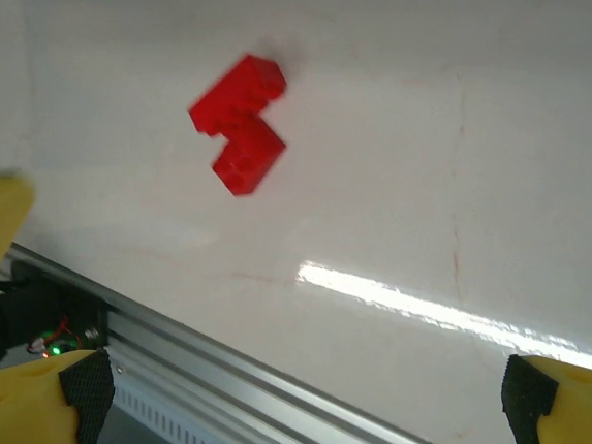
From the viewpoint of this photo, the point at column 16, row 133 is 49.1 centimeters away.
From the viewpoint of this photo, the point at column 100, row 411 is 9.0 centimeters away.
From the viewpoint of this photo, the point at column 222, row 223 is 32.4 centimeters away.
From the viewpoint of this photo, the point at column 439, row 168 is 22.7 centimeters away.
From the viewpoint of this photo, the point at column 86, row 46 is 39.0 centimeters away.
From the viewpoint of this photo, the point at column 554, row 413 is 7.5 centimeters away.
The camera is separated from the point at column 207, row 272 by 34.2 centimeters.
